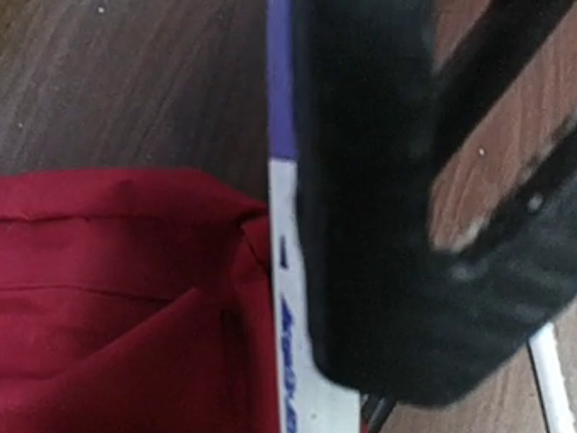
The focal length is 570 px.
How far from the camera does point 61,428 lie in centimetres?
20.3

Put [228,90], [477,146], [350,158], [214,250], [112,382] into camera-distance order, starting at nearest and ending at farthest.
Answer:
[350,158], [112,382], [214,250], [477,146], [228,90]

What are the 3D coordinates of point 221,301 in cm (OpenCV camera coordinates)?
(-2.9, 3.7, 24.7)

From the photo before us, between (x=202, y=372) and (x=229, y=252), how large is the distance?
0.055 m

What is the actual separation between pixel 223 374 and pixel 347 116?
0.208m

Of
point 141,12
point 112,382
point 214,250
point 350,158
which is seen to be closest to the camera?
point 350,158

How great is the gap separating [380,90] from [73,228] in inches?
9.76

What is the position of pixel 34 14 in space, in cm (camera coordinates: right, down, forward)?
(-21.3, -16.7, 42.6)

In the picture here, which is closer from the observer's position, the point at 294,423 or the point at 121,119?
the point at 294,423

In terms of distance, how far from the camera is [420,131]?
0.040 metres

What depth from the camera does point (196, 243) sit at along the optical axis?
25.9 cm

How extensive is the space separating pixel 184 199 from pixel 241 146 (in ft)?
0.265

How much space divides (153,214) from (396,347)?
0.227 meters

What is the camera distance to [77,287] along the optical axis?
24.5cm

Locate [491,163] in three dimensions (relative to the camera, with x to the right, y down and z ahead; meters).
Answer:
(0.106, -0.027, 0.286)

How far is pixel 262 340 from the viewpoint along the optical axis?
239 millimetres

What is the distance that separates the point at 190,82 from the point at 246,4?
6.7 centimetres

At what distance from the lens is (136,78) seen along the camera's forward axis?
368 mm

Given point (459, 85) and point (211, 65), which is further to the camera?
point (211, 65)

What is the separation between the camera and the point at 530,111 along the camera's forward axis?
29.0cm

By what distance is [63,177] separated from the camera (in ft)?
0.874

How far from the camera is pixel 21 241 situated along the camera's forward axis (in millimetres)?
258

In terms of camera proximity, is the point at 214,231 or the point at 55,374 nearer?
the point at 55,374
